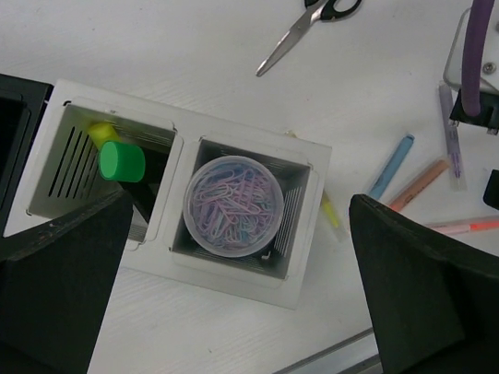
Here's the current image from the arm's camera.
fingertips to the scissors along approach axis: 29.8 cm.
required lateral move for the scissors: Right.
